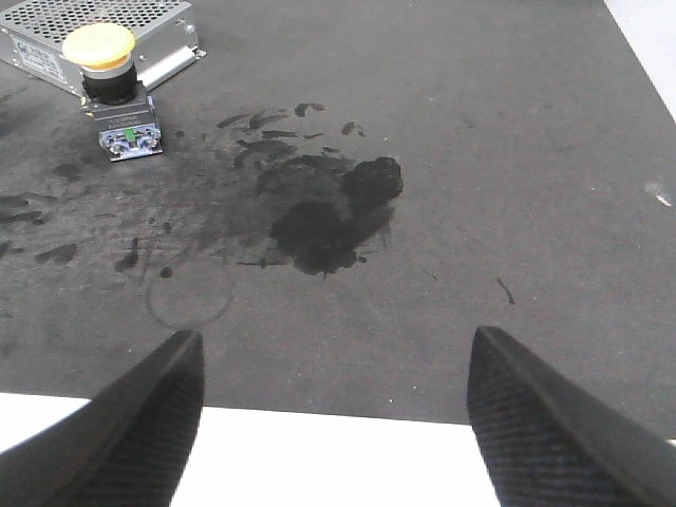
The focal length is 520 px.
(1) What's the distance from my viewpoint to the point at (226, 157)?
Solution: Depth: 13.7 inches.
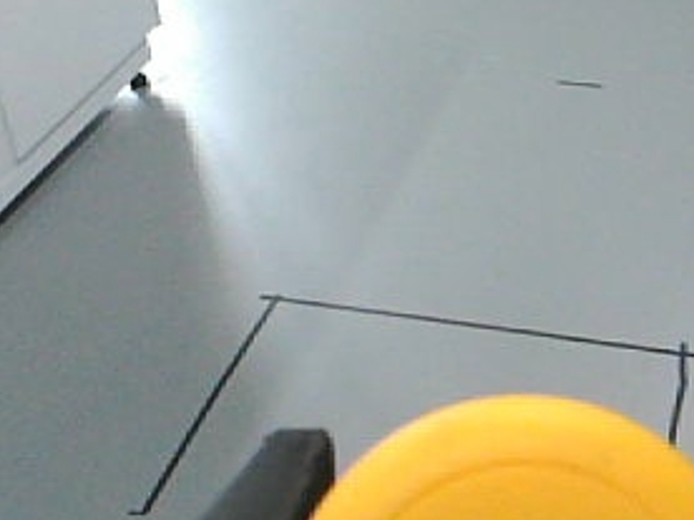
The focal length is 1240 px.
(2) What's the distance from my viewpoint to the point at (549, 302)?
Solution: Depth: 70.5 inches.
